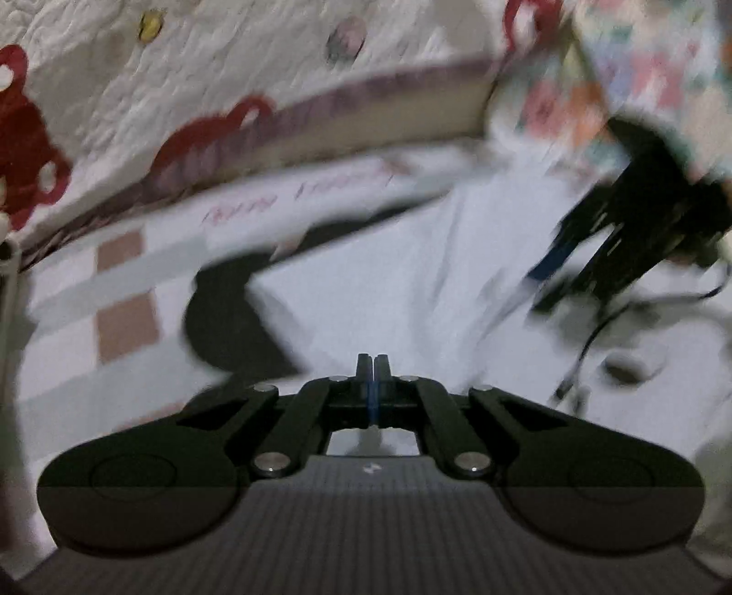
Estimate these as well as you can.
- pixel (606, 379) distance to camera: 10 in
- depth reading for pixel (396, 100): 21 in
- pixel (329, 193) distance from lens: 18 in
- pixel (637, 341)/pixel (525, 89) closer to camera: Pixel (637, 341)
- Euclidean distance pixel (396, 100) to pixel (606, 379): 21 in
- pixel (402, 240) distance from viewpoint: 15 in
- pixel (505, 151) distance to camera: 25 in
